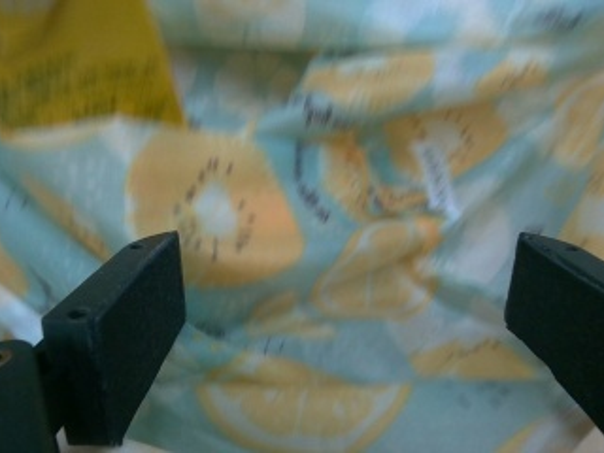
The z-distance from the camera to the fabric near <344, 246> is 0.141m.
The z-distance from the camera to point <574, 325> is 0.078m.
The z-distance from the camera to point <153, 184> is 0.136m.
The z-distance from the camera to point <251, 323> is 0.138m.
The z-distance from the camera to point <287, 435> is 0.127m.
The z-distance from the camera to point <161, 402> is 0.114m.
